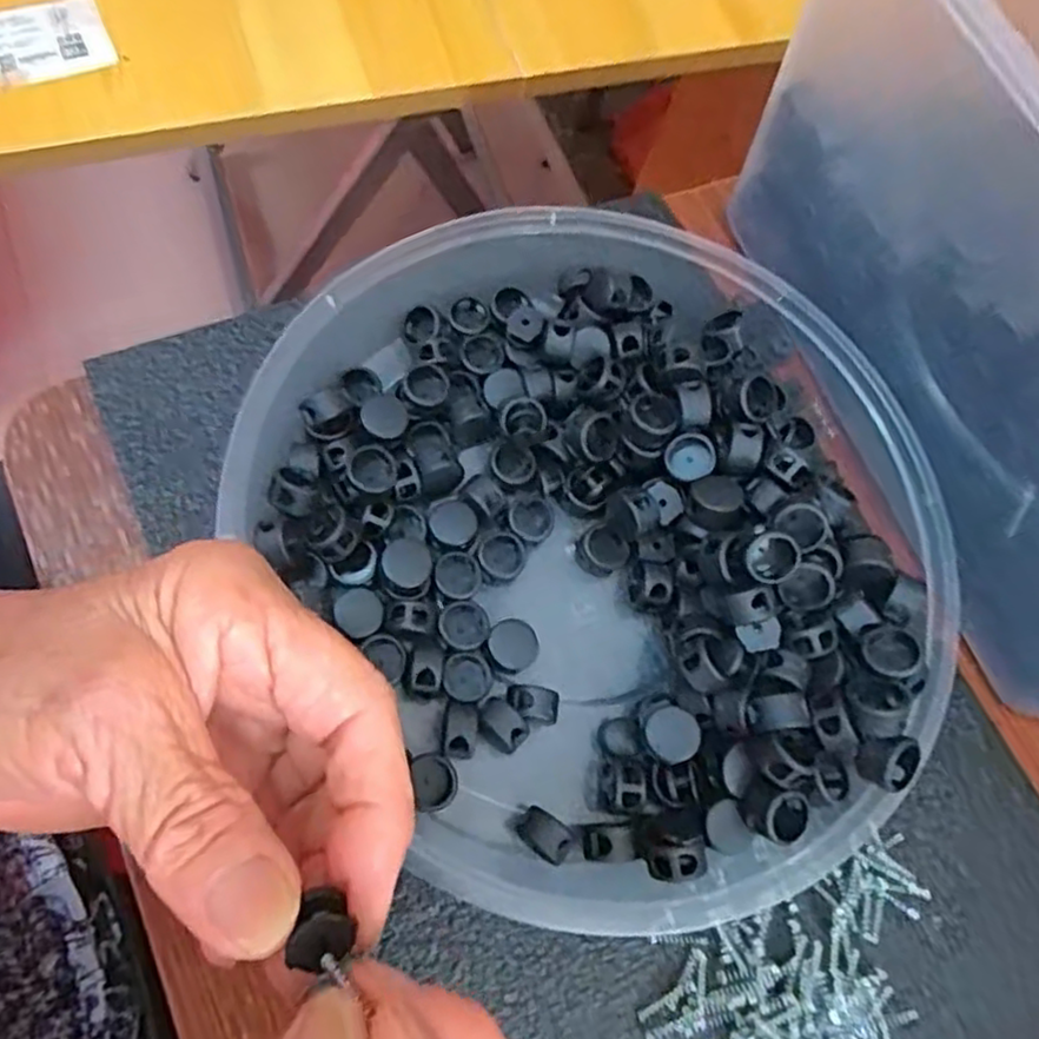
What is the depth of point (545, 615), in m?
0.242
